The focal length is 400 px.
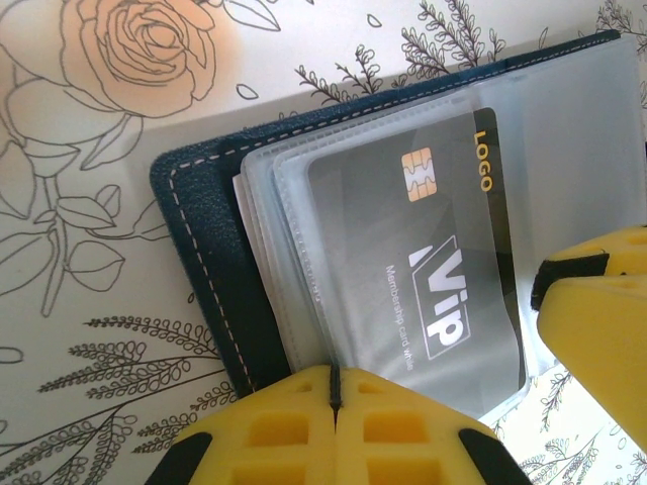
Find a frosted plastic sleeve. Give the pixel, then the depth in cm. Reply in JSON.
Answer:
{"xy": [576, 152], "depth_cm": 12.6}

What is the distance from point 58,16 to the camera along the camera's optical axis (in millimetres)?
66

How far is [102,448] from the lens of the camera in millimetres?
77

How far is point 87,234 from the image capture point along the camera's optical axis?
71mm

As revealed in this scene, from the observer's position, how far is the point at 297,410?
70 millimetres

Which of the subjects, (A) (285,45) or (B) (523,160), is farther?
(B) (523,160)

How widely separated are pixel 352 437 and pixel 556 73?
0.386 feet

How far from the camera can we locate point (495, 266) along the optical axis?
0.108 metres

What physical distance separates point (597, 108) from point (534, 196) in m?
0.045

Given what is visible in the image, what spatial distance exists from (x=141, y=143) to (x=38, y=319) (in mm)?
36

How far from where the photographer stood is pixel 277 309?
3.33 inches

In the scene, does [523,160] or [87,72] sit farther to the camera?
[523,160]

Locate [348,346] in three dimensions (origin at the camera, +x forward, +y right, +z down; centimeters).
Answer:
(9.0, 0.5, 2.3)

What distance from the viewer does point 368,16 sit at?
3.69 inches

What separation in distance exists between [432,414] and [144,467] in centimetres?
6.0

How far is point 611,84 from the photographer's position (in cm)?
13.2

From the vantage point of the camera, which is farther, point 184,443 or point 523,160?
point 523,160

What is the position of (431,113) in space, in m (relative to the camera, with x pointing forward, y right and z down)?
(0.091, 0.024, -0.030)
